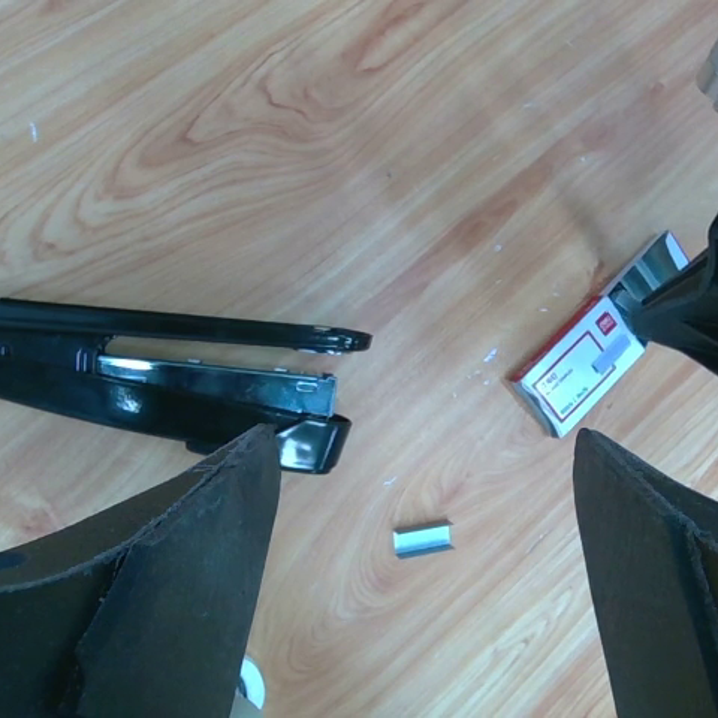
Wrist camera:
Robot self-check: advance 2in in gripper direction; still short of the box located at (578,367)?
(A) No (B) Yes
(B)
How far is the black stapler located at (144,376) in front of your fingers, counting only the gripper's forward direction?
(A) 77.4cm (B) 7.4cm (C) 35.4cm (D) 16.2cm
(B)
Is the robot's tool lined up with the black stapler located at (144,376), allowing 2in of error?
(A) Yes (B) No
(B)
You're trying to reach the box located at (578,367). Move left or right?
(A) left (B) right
(B)
